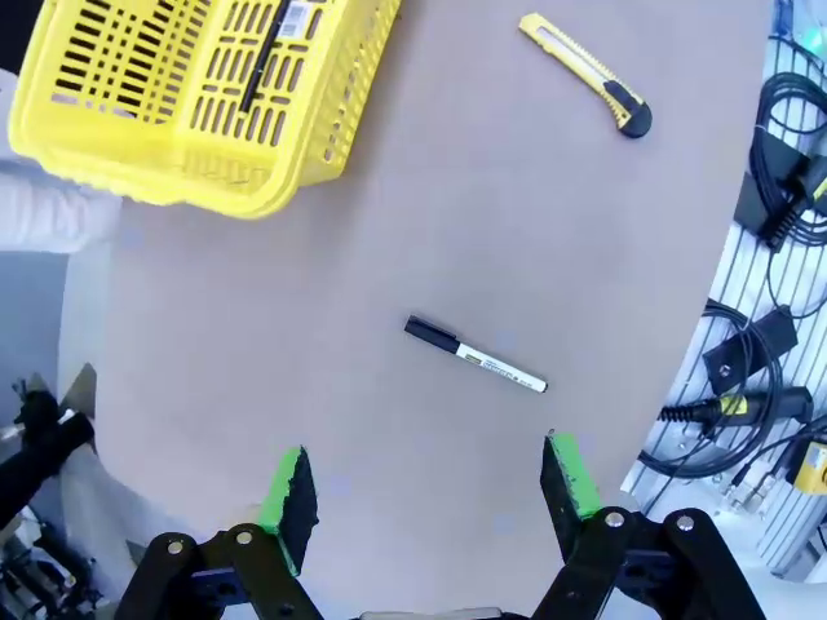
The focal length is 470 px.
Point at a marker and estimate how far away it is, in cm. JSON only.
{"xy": [418, 328], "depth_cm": 40.5}
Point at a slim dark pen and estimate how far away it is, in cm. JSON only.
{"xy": [253, 80], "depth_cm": 37.9}
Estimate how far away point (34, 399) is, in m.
1.600
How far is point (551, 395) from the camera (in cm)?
40.9
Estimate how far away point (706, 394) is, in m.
0.522
